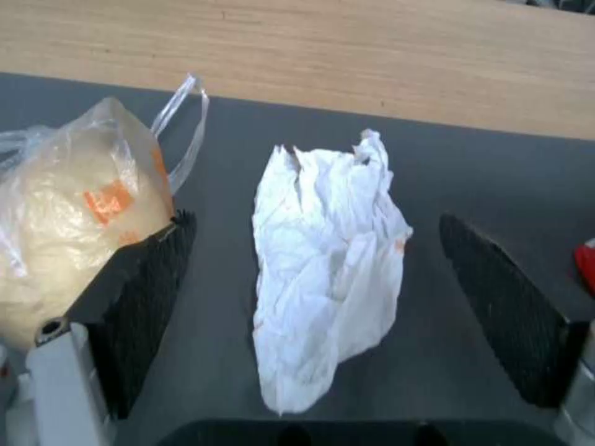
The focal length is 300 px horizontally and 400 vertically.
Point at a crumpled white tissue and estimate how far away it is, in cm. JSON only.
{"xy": [323, 266], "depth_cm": 15.2}
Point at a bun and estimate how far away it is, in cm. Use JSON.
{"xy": [68, 210], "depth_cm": 11.3}
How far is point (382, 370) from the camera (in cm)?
15.3
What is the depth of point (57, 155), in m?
0.117
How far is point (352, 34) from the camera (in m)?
0.315
